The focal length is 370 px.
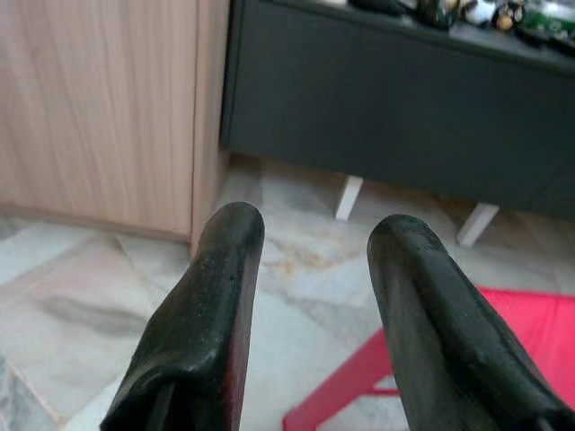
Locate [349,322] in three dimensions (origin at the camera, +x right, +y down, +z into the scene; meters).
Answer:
(0.141, 0.244, 0.806)

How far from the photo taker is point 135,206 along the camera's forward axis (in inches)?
28.80

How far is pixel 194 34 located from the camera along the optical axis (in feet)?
1.686

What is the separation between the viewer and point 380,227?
0.104 metres

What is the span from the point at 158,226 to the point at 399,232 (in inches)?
29.07

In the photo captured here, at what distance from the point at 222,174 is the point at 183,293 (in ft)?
3.028

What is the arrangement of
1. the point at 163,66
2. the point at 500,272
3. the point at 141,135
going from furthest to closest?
the point at 500,272 → the point at 141,135 → the point at 163,66

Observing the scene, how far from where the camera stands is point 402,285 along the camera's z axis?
7.9cm

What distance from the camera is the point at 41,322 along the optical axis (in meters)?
0.663

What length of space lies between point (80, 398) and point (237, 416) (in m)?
0.667

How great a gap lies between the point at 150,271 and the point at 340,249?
48.0 cm

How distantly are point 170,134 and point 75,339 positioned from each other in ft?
1.349

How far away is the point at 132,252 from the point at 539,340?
2.518 feet

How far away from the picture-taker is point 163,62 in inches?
21.31

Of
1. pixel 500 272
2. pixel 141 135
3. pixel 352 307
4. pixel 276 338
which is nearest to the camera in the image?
pixel 141 135

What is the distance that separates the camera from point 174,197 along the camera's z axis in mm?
711

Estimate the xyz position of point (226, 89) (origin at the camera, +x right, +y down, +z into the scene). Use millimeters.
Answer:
(-122, -253, 731)

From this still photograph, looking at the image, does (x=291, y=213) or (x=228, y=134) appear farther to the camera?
(x=291, y=213)

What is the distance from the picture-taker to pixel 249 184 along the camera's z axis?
43.53 inches

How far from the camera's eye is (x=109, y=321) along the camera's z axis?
69.3cm

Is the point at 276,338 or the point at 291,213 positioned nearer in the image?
the point at 276,338

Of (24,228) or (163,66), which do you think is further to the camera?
(24,228)

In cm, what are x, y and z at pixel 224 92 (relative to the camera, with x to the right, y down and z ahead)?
(-12.8, -24.9, 73.6)
